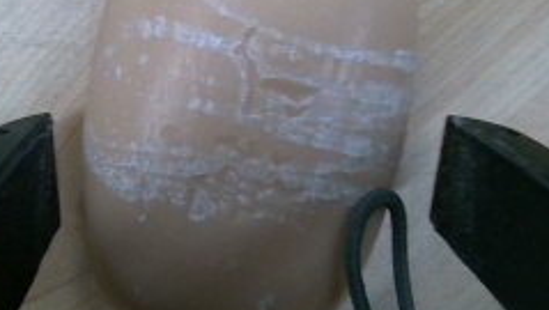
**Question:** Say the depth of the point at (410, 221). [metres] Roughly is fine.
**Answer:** It's roughly 0.12 m from the lens.

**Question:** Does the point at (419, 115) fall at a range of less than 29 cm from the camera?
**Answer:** Yes.

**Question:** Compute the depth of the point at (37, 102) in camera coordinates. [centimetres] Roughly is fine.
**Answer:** About 10 cm.

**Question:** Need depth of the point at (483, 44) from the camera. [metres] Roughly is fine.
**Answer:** Maybe 0.12 m.

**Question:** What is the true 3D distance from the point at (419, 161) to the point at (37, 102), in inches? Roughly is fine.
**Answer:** The distance is about 3 in.

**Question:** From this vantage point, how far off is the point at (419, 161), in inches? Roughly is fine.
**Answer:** It's 5 in away.

